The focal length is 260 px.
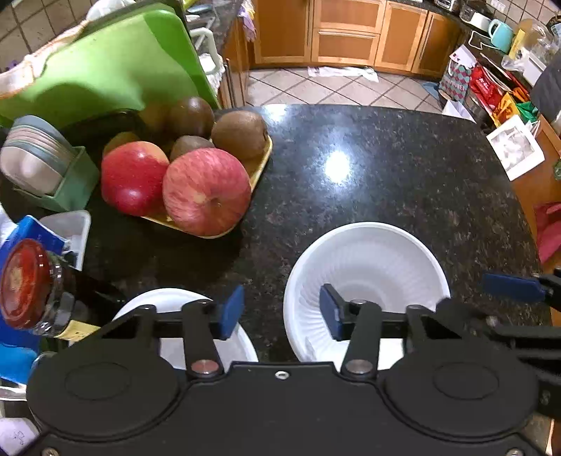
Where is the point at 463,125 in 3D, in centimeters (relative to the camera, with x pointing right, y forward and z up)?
(28.7, 32.0, 16.5)

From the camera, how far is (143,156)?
0.200 m

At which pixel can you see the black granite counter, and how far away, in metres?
(368, 168), 0.275 metres

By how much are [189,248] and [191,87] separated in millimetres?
212

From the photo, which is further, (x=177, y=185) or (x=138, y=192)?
(x=138, y=192)

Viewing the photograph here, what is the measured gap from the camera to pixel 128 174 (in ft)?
0.647

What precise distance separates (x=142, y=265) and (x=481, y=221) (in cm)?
37.5

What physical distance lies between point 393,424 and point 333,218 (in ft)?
0.709

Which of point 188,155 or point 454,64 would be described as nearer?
point 188,155

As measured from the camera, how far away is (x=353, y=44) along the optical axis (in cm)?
171.3

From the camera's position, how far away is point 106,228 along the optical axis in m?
0.247

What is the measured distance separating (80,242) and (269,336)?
236mm

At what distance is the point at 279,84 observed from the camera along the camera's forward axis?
1.868 meters

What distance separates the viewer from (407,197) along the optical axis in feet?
0.847

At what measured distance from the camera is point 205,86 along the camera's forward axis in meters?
0.294

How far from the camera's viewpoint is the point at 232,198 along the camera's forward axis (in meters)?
0.201

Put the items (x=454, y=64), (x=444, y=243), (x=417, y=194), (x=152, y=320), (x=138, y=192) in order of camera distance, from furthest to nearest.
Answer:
(x=454, y=64) > (x=417, y=194) > (x=444, y=243) > (x=138, y=192) > (x=152, y=320)

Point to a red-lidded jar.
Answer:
(25, 284)

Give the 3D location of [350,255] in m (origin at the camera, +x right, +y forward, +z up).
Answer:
(0.050, 0.192, -0.020)
